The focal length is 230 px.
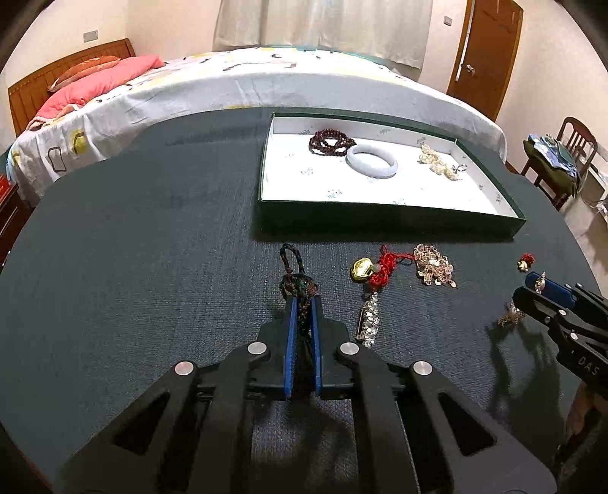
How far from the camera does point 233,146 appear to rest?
29.4 cm

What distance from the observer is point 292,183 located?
0.240 m

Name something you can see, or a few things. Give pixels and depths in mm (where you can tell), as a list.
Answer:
- gold crystal chain (433,266)
- dark red bead bracelet (329,141)
- pearl string (437,162)
- white bangle (372,163)
- crystal clip (371,319): 142 mm
- dark braided cord (295,279)

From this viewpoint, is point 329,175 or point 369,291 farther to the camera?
point 329,175

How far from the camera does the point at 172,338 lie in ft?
0.428

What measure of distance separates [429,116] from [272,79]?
0.409 meters

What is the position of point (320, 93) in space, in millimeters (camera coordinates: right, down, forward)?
(38, -350, 458)

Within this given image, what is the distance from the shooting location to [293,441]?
98mm

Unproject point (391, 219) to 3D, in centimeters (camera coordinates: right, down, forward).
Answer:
(7.4, -2.2, 19.0)

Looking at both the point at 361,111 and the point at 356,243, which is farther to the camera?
the point at 361,111

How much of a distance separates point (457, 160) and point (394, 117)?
21.3 centimetres

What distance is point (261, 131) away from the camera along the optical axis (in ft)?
1.123

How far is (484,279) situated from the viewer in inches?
7.07

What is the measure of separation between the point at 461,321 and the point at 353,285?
0.099 metres

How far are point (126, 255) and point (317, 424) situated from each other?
7.95 inches

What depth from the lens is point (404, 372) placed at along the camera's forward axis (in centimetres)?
6.8

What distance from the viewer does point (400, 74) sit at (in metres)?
1.486

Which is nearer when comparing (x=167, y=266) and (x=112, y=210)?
(x=167, y=266)
